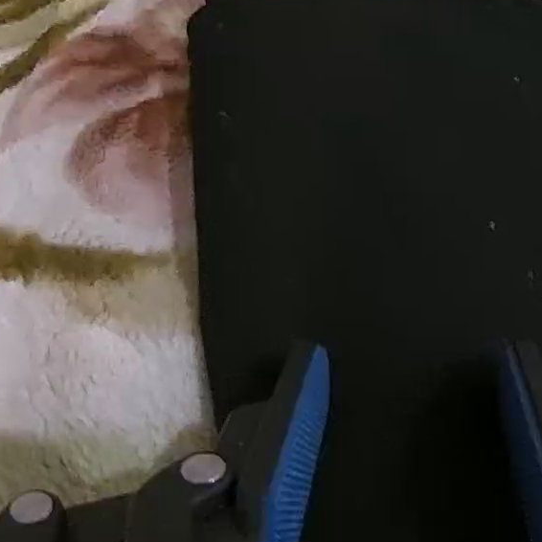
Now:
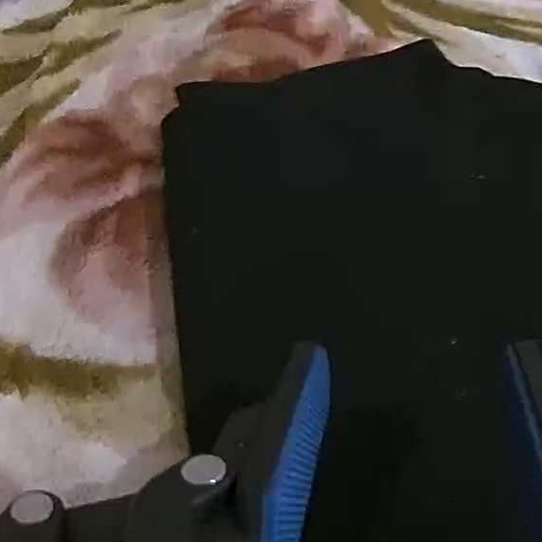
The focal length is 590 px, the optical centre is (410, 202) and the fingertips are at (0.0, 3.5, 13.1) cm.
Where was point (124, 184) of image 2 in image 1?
[147, 88]
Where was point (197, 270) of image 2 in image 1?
[220, 190]
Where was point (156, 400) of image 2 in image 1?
[170, 288]
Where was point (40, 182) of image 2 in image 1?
[62, 89]
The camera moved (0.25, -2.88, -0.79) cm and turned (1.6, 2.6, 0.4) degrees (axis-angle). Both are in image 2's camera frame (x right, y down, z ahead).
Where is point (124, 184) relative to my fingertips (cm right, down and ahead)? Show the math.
Same point in image 1: (147, 88)
Lens distortion: too large to triangulate
Estimated depth ≈ 20.1 cm
Right of the camera ≈ -10.6 cm
Down from the camera ≈ -0.7 cm
Offset = (right, down, depth) - fingertips = (-10.6, -0.7, 20.1) - (0.0, 3.5, 13.1) = (-10.6, -4.2, 7.0) cm
Between the fingers? no
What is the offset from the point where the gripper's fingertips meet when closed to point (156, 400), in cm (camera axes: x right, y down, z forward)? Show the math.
Same point in image 1: (170, 288)
Lens distortion: too large to triangulate
Estimated depth ≈ 14.3 cm
Right of the camera ≈ -6.9 cm
Down from the camera ≈ 5.4 cm
Offset = (right, down, depth) - fingertips = (-6.9, 5.4, 14.3) - (0.0, 3.5, 13.1) = (-6.9, 1.9, 1.2) cm
Between the fingers? no
